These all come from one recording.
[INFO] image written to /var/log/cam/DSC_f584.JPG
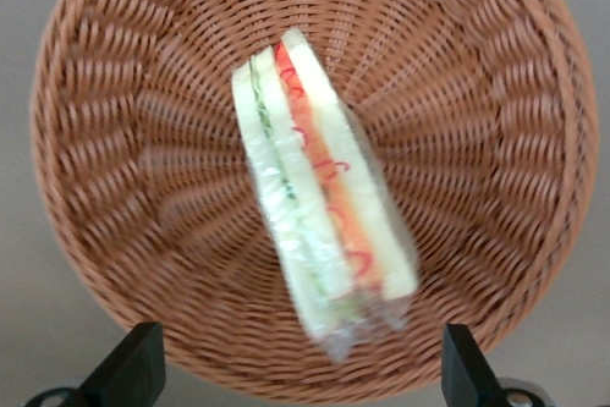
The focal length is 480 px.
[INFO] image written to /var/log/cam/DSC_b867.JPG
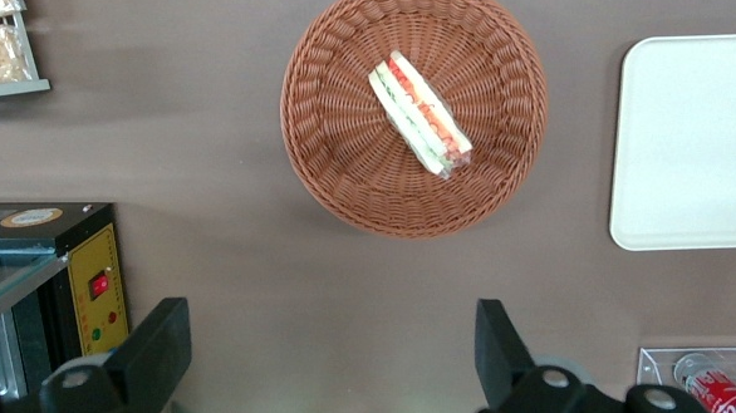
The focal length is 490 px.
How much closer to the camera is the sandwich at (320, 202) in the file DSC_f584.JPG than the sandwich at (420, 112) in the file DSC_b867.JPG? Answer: 11.7 inches
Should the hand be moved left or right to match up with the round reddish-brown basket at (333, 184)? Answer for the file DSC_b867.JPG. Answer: left
